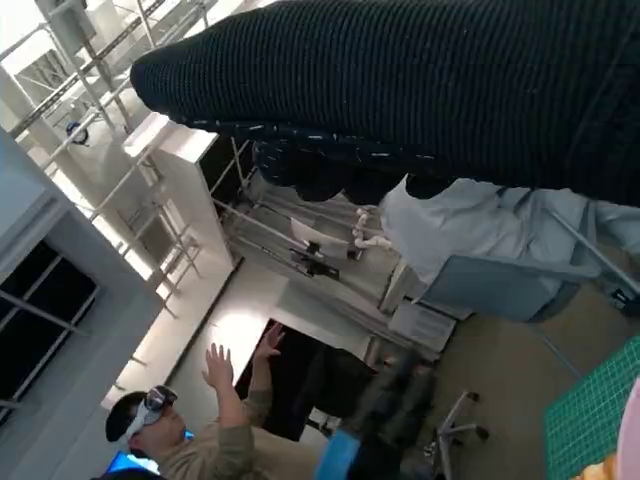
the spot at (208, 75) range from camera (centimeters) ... 7.4
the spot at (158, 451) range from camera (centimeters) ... 113.2
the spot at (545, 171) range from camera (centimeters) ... 6.0
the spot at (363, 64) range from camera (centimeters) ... 6.3
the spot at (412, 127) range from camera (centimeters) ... 6.4
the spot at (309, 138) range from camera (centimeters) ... 7.3
